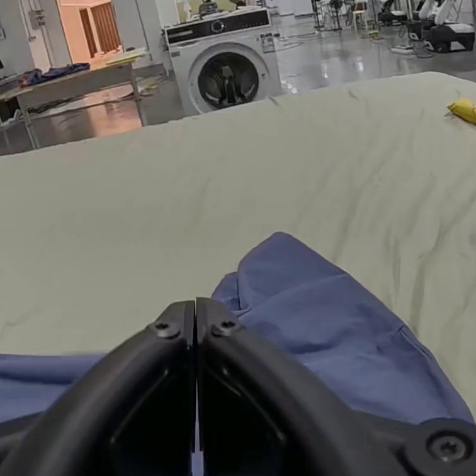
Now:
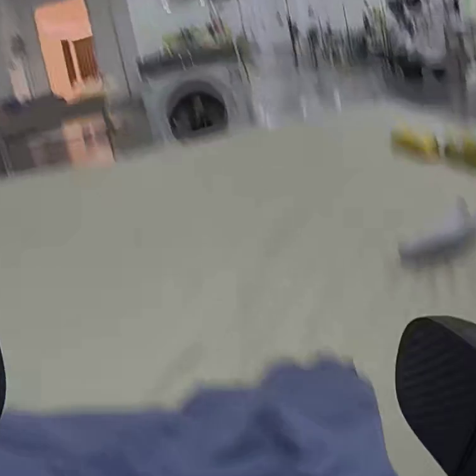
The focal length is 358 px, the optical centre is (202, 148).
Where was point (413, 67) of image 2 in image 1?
[440, 38]
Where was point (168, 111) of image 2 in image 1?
[195, 76]
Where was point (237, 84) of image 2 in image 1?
[268, 49]
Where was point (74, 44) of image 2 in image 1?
[93, 13]
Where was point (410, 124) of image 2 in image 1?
[465, 96]
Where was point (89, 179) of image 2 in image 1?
[126, 150]
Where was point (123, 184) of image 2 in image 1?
[165, 154]
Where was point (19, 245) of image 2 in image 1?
[56, 222]
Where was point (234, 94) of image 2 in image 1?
[265, 60]
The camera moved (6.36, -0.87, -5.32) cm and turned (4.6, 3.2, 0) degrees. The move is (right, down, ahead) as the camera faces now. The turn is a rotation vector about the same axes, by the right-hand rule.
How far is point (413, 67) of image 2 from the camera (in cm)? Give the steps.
Match in image 1: (440, 38)
Lens distortion: too large to triangulate
Estimated depth: about 411.1 cm
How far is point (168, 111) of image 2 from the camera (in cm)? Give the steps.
Match in image 1: (195, 76)
Lens distortion: small
Without the rotation = (195, 76) rotated by (-4.6, -3.2, 0) degrees = (175, 105)
Parallax in x = 175 - 168 = 7 px, too small to triangulate
Estimated depth: about 210.4 cm
